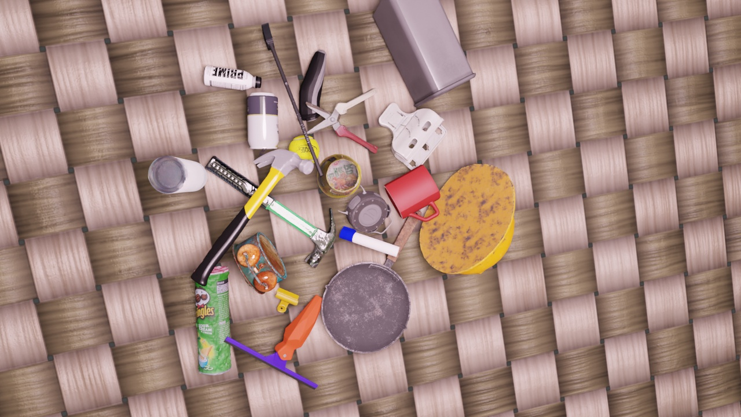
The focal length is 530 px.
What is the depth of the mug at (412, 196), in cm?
116.7
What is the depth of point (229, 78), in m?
1.093
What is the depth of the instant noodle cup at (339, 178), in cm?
113.3
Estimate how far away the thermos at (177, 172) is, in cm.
102.2
